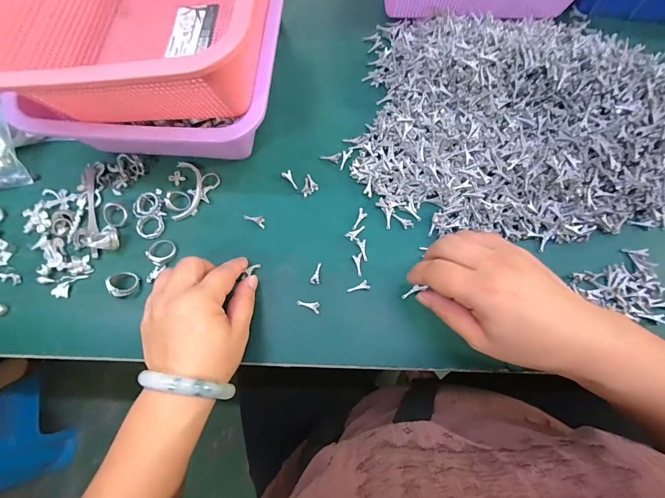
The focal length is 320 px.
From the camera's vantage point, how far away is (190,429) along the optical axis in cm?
22.2

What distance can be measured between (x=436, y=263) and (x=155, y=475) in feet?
0.763

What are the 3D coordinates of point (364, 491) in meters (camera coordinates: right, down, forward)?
(0.017, 0.130, 0.172)

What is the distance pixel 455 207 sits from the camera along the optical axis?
1.038ft

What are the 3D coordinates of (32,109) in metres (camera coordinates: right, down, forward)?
(-0.250, -0.116, 0.268)

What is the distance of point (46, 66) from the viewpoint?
27.5 centimetres

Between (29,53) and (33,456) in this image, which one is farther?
(33,456)

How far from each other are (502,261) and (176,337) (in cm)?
22.8

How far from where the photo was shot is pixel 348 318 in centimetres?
29.6

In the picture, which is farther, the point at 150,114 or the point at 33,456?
the point at 33,456

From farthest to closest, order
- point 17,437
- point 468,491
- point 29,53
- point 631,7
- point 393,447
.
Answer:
1. point 17,437
2. point 631,7
3. point 29,53
4. point 393,447
5. point 468,491

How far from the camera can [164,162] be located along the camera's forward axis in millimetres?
344

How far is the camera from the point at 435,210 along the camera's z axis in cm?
32.3

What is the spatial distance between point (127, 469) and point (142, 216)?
0.702ft

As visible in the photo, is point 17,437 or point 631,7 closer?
point 631,7

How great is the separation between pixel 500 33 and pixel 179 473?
1.564 ft

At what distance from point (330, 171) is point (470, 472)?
0.272 meters

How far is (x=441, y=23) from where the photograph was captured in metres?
0.366

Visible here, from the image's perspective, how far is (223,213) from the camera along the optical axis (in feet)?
1.069

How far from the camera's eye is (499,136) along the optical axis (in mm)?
318

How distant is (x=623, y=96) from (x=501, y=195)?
137mm

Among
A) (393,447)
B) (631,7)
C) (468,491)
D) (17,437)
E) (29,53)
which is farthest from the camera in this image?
(17,437)

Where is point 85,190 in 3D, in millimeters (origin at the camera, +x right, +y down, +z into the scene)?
(-251, -59, 328)
